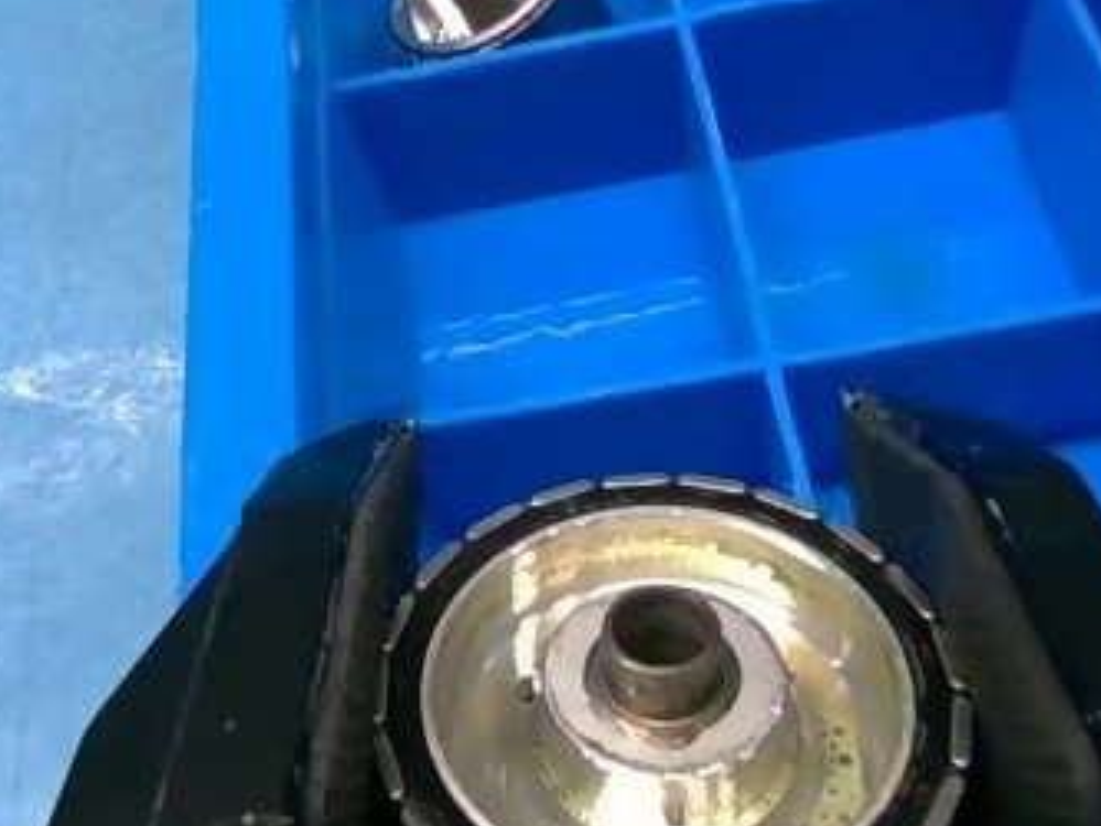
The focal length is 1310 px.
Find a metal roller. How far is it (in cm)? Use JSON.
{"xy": [672, 748], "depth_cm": 7.4}
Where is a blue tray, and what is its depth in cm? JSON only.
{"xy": [1069, 64], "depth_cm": 18.1}
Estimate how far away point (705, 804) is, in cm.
7.3
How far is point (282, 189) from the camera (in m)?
0.156
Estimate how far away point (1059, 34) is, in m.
0.183
